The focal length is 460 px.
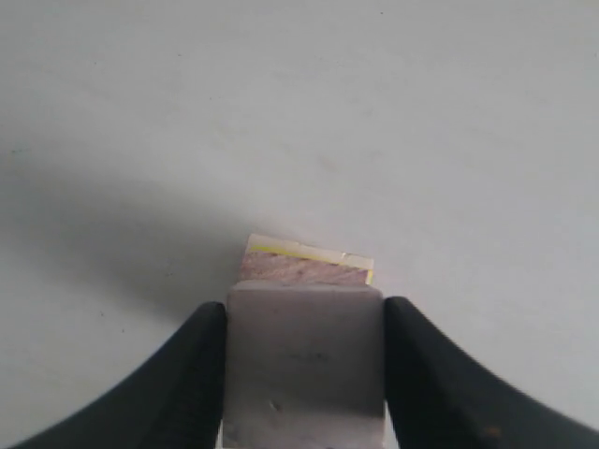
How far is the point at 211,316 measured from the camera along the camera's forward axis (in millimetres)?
105

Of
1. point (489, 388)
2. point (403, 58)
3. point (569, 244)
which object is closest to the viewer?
point (489, 388)

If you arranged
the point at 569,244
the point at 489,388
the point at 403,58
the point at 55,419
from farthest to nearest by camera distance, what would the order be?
the point at 403,58 → the point at 569,244 → the point at 55,419 → the point at 489,388

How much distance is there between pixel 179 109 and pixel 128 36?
81 mm

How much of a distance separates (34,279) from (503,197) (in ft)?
1.235

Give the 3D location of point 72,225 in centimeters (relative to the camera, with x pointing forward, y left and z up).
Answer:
(36.8, 17.8, -1.5)

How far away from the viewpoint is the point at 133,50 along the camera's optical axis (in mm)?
396

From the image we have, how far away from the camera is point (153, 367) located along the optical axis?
8.4 centimetres

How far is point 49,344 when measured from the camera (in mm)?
351

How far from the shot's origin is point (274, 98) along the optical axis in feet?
1.283

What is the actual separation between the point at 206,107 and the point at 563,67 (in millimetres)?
311

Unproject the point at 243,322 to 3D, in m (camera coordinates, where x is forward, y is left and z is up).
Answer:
(0.108, 0.013, -0.027)

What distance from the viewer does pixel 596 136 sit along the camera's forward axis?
0.392 m

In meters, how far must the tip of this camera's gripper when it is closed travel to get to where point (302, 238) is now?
0.248

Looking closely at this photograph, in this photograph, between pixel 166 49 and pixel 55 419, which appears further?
pixel 166 49

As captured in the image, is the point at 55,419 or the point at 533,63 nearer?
the point at 55,419

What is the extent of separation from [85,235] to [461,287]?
0.298m

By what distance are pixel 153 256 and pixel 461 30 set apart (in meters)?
0.326

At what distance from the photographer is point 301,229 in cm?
36.9

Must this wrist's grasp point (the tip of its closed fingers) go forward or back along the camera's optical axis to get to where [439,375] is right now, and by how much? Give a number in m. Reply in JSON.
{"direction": "back", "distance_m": 0.041}

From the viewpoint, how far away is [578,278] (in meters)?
0.365

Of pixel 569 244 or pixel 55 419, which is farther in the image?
pixel 569 244

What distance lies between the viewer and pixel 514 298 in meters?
0.361

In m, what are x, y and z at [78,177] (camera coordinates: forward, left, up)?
(0.375, 0.177, 0.023)

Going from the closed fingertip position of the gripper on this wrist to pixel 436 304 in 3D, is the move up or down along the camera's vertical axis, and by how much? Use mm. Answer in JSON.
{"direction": "down", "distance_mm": 43}

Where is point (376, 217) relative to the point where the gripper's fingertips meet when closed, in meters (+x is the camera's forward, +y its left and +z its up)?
(0.252, -0.062, 0.025)

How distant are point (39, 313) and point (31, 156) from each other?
126 millimetres
